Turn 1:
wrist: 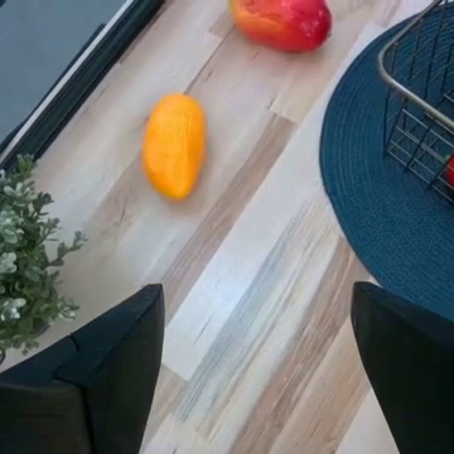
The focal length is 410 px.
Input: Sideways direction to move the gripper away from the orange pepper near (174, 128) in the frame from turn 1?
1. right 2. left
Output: 1.
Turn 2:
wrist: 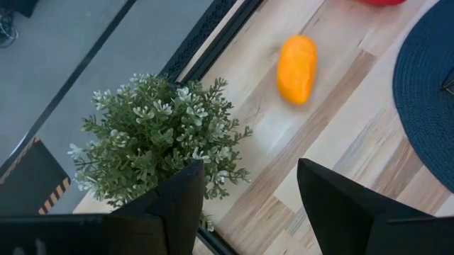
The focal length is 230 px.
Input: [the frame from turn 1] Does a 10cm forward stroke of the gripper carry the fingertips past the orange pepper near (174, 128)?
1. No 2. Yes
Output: 1.
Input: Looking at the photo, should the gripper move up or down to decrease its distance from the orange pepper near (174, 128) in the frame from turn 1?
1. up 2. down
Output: 1.
